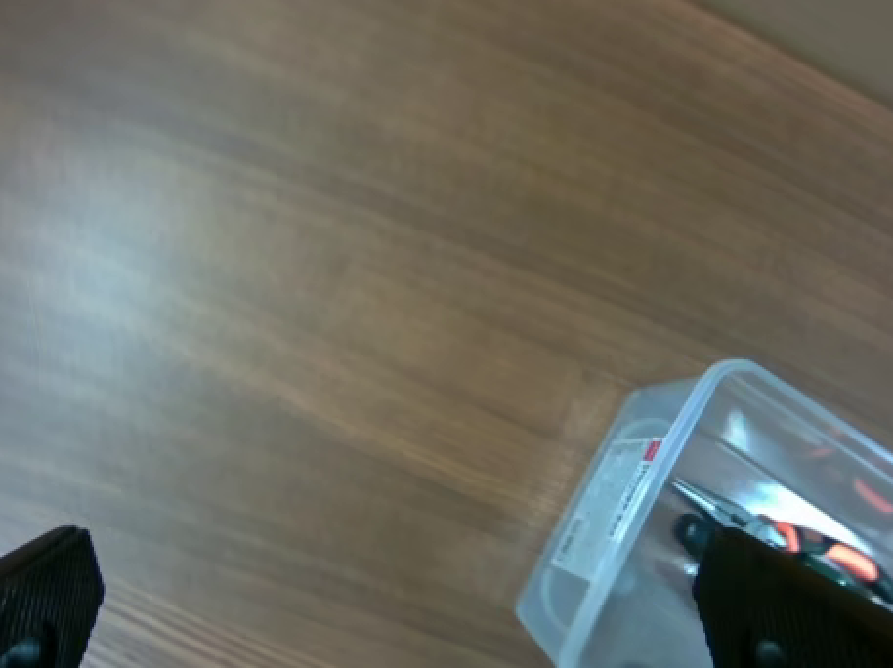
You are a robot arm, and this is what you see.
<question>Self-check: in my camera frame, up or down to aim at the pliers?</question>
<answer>The gripper should go down.</answer>
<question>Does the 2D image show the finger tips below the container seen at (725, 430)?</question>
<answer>Yes.</answer>
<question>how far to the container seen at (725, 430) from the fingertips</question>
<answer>Around 0.381m to the container.</answer>
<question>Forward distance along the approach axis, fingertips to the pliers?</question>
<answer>Still 0.224m.</answer>
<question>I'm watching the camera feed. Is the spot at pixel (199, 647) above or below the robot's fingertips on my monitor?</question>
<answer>In the camera image, the spot at pixel (199, 647) is below the robot's fingertips.</answer>
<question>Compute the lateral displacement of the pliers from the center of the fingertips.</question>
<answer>0.283m right to line up with the pliers.</answer>
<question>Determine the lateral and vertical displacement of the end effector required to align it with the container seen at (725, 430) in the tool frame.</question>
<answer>Go 0.209m right and 0.165m down.</answer>
